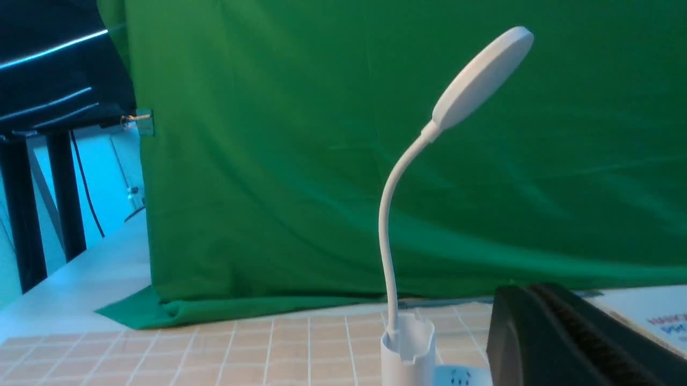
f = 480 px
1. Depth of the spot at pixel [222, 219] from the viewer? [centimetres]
Around 63.5 cm
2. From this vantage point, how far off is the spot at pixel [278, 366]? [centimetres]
Around 53.4 cm
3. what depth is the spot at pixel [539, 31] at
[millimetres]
Around 608 mm
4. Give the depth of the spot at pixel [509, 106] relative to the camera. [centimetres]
Around 62.5 cm
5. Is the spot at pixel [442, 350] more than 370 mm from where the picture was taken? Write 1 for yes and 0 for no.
1
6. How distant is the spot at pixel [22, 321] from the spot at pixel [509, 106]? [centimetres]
Around 70.9 cm
